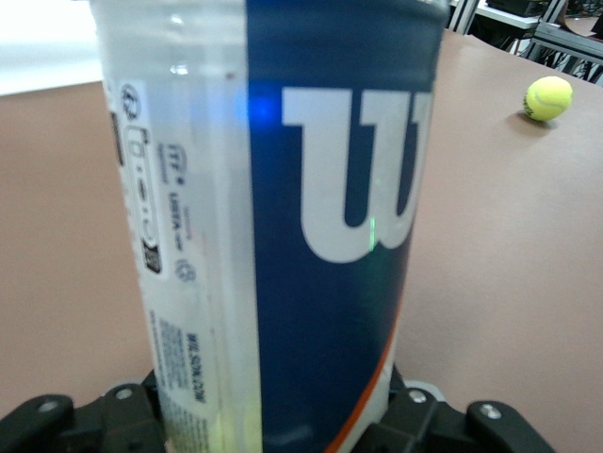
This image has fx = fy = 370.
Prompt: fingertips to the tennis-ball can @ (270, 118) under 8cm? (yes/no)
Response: No.

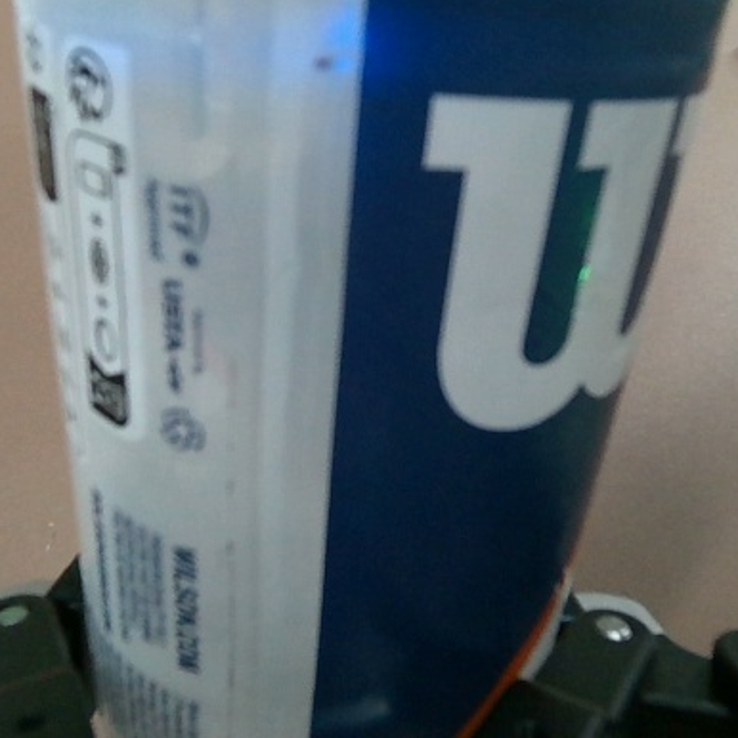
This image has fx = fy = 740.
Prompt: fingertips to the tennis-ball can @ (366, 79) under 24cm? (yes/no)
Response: Yes.

